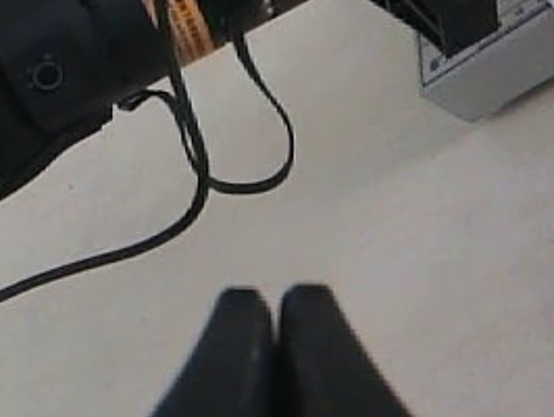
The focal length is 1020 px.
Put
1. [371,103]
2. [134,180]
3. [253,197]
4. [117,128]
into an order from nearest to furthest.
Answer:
1. [371,103]
2. [253,197]
3. [134,180]
4. [117,128]

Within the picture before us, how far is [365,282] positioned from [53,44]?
19.5 cm

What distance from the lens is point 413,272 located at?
1.434ft

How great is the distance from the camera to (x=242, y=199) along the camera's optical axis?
566 millimetres

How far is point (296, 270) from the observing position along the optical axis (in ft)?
1.650

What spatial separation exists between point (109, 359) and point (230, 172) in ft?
0.441

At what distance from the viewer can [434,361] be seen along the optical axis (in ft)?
1.343

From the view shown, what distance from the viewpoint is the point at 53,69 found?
323 millimetres

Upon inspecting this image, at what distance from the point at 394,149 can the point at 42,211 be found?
39.3 cm

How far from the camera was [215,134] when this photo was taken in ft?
2.037

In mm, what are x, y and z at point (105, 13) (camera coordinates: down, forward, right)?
(-62, 322, -55)

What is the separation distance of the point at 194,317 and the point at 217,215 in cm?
5.9

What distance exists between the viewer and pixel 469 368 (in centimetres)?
39.3

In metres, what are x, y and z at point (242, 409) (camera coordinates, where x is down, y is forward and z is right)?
(0.017, 0.091, -0.003)

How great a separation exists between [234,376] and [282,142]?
1.513ft

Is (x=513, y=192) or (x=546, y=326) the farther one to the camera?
(x=513, y=192)

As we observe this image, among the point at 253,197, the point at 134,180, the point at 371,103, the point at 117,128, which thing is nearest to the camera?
the point at 371,103

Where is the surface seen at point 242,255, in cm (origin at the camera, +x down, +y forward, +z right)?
(2.4, 54.7, -1.8)

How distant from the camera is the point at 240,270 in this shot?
0.543 m

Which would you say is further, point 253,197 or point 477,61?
point 253,197

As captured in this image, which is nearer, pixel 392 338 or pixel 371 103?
pixel 392 338

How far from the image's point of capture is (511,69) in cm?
39.6

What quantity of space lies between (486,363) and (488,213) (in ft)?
0.198
